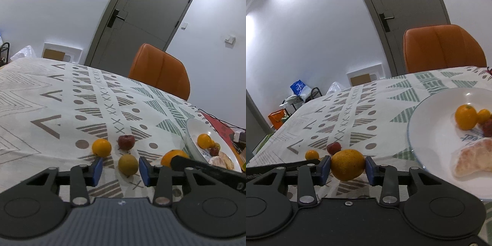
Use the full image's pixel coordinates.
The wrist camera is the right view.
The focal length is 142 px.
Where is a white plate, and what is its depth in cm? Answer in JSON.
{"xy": [435, 121], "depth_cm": 18.6}
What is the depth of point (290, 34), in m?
1.499
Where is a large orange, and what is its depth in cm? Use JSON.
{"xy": [347, 164], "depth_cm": 12.0}
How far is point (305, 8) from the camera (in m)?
1.247
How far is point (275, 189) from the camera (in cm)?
5.9
